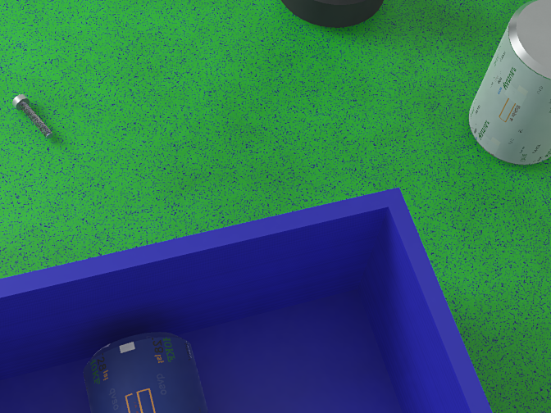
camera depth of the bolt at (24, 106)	63.6 centimeters
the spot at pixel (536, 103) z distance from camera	58.2 centimeters
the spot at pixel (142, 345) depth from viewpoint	49.2 centimeters
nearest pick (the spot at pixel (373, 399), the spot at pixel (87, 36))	The spot at pixel (373, 399)
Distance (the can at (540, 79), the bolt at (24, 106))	36.5 centimeters
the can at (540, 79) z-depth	56.3 centimeters
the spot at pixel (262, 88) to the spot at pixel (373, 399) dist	25.6 centimeters
